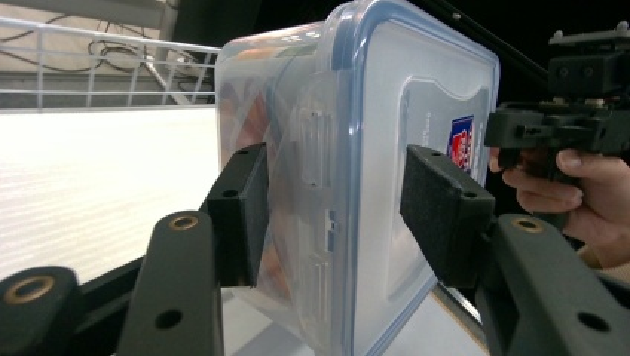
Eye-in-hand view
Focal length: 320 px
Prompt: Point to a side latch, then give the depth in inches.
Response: 315,149, 4.6 inches

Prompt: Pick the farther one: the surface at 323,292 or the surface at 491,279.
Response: the surface at 323,292

